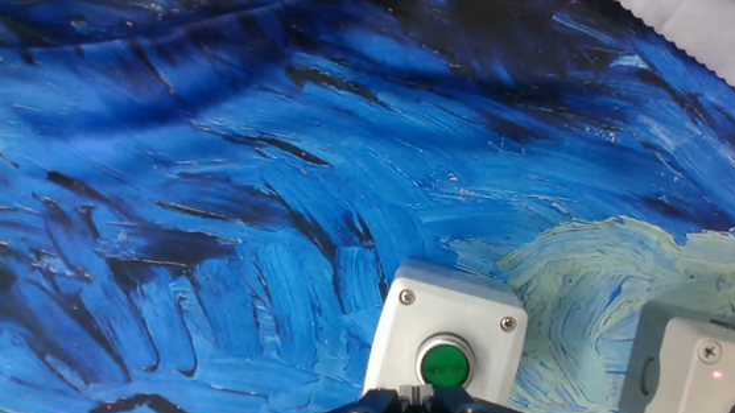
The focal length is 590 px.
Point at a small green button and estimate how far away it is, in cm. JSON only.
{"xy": [444, 360], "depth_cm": 28.9}
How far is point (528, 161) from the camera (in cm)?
36.0
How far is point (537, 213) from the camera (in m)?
0.36
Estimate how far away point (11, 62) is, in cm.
36.1
